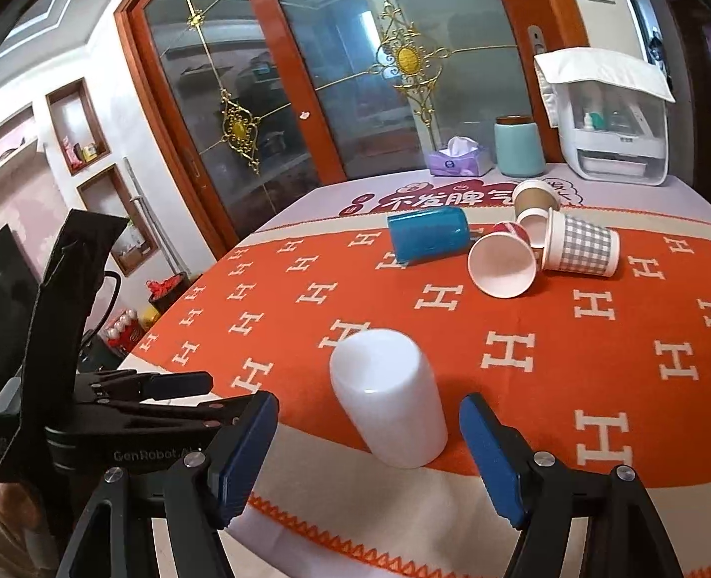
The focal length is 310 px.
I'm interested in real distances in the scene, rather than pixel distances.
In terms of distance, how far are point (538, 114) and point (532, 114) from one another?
0.77 inches

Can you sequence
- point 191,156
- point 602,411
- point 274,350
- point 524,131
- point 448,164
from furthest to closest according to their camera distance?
point 191,156 > point 448,164 > point 524,131 > point 274,350 > point 602,411

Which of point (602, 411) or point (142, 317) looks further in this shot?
point (142, 317)

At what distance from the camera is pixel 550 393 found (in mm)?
212

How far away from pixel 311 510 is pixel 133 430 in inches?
6.66

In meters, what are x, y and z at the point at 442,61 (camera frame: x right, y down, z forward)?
(0.254, -0.713, 0.727)

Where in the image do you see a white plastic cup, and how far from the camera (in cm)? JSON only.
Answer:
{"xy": [390, 397], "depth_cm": 16.7}

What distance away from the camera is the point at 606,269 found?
0.902 feet

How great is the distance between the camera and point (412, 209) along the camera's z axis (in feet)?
2.065

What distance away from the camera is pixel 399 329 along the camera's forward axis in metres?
0.341

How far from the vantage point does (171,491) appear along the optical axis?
5.3 centimetres

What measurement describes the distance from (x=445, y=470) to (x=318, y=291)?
12.82 inches

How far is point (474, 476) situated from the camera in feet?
0.599

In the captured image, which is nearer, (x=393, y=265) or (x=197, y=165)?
(x=393, y=265)

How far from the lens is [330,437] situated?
251 mm

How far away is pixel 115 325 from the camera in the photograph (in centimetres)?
125.1

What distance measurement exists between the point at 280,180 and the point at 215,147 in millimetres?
406

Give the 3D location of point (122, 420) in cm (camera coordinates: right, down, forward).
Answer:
(-9.7, 5.0, 9.0)
